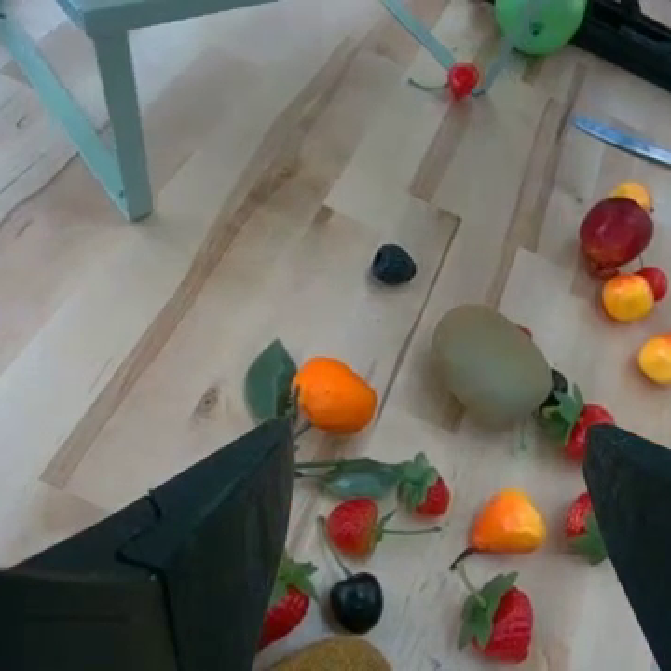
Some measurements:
Question: Starting at the orange fruit @ (336, 394) in the picture, which horizontal direction leads away from the brown kiwi, right or left?
A: right B: left
Answer: B

Question: Name the side of the brown kiwi where the orange fruit @ (336, 394) is, left or right.
A: right B: left
Answer: B

